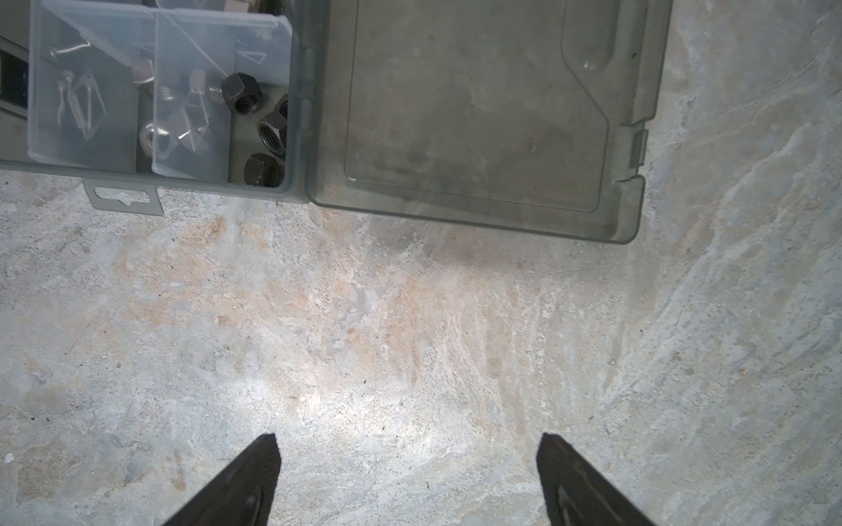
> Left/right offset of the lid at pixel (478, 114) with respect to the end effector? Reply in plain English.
Roughly 5.0 cm to the right for the lid at pixel (478, 114).
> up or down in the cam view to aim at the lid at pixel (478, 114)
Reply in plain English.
Shift up.
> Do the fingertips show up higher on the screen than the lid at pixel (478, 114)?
No.
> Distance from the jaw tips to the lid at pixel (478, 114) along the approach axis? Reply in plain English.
Around 15.9 cm to go.
